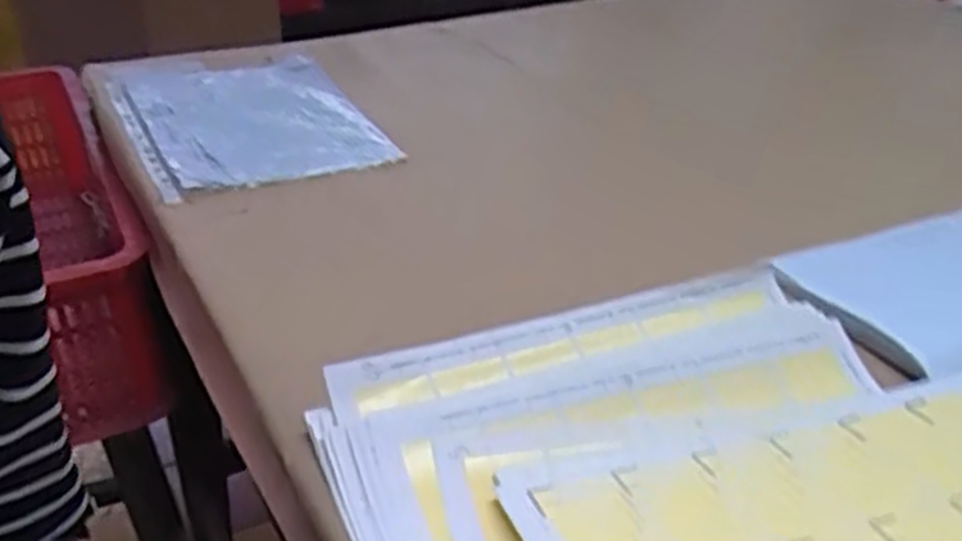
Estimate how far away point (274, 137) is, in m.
0.929
